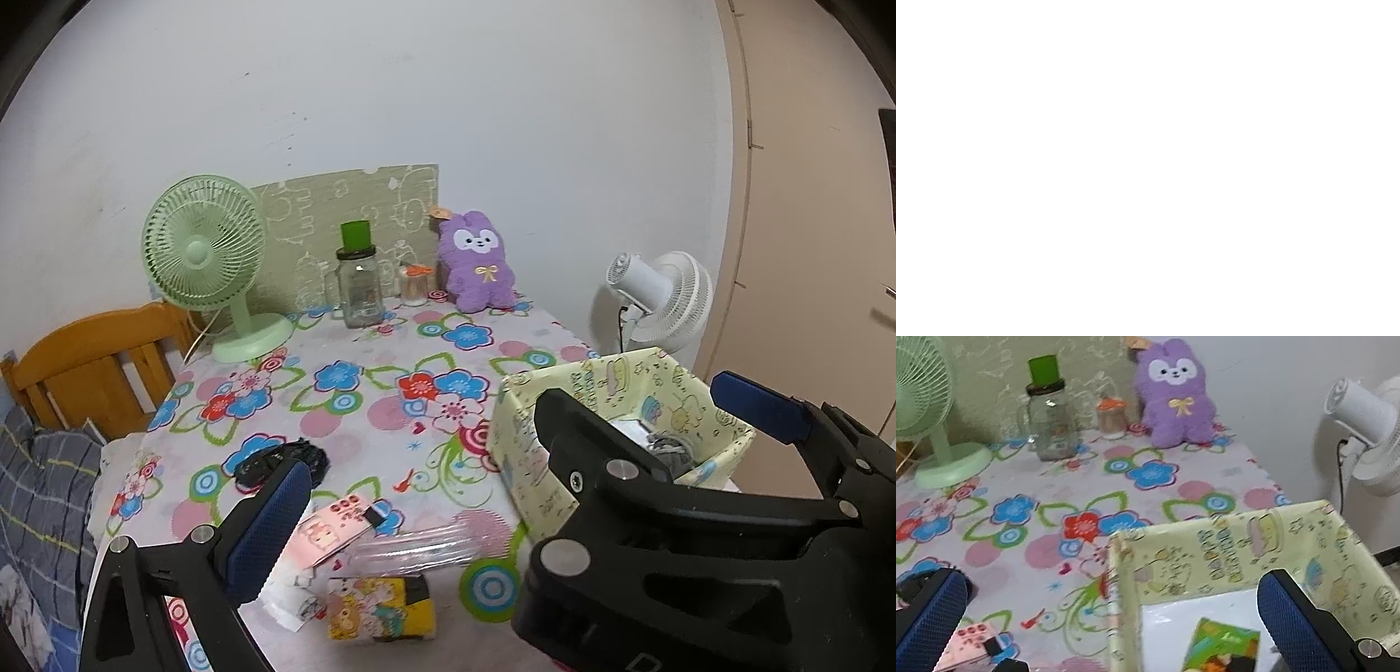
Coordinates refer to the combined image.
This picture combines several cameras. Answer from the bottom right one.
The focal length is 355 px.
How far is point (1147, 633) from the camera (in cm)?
28.3
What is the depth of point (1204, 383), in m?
0.638
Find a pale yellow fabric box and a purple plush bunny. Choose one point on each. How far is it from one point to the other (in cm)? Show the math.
Pale yellow fabric box: pixel (1234, 543), depth: about 27.8 cm
Purple plush bunny: pixel (1178, 393), depth: about 61.1 cm
Offset in the image plane: about 19.9 cm
Depth offset = 61.1 - 27.8 = 33.3 cm
Straight-line distance = sqrt(offset in the image plane^2 + depth offset^2) = sqrt(19.9^2 + 33.3^2) = 38.8 cm
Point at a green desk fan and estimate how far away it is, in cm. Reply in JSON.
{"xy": [899, 392], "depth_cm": 47.6}
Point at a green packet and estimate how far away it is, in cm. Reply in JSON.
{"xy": [1220, 658], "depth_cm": 22.4}
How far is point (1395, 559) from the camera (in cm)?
106.6
